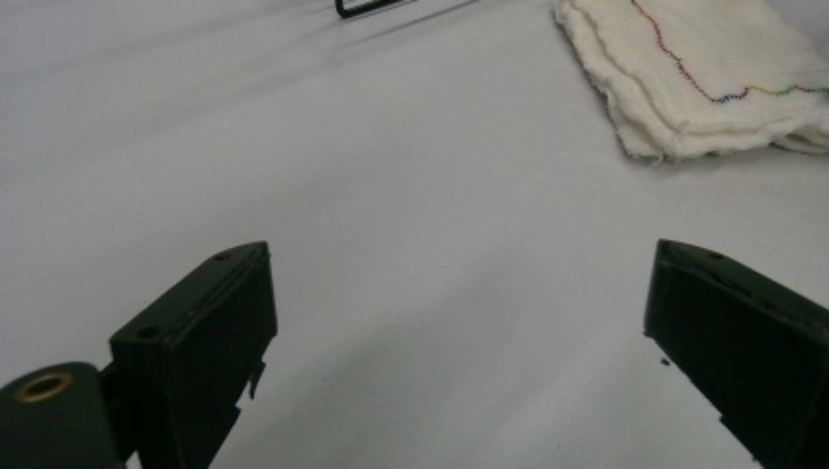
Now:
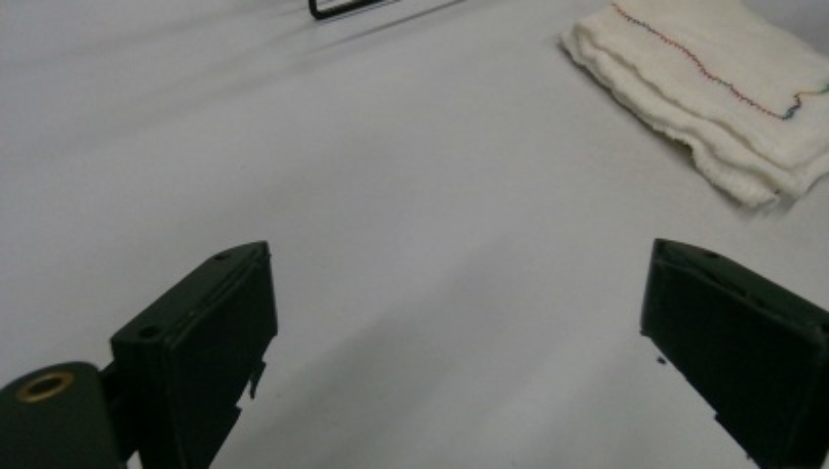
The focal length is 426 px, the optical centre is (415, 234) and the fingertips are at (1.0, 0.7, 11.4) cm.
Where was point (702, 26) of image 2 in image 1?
[702, 13]
